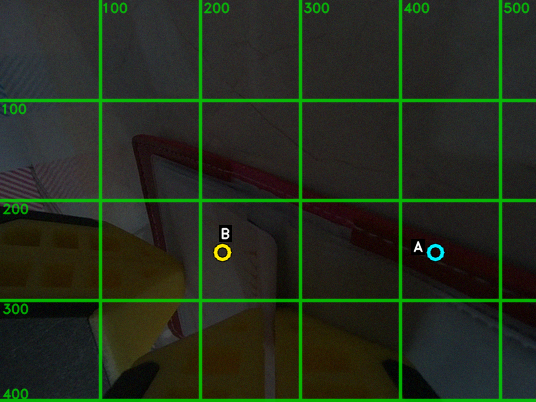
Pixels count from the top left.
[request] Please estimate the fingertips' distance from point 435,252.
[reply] 5.4 centimetres
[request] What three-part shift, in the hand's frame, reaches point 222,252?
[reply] left by 1.4 centimetres / up by 1.4 centimetres / forward by 1.6 centimetres
